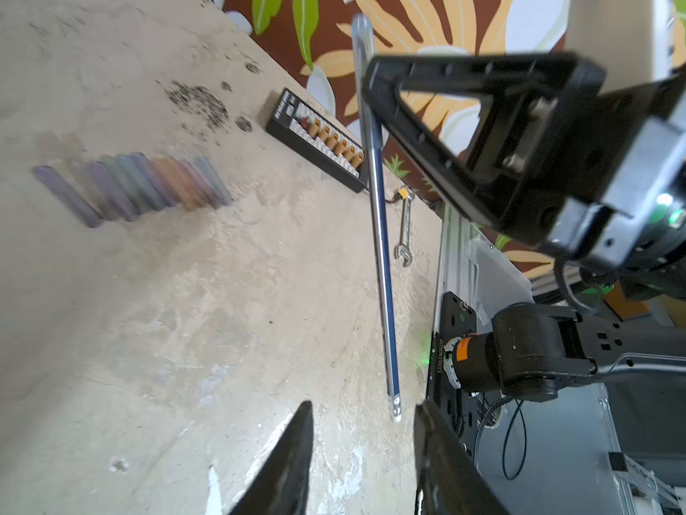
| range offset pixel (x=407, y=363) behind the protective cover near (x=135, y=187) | 0.097 m |
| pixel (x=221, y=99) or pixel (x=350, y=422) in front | Pixel (x=350, y=422) |
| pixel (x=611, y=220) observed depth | 0.088 m |
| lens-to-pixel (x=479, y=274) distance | 0.514 m |
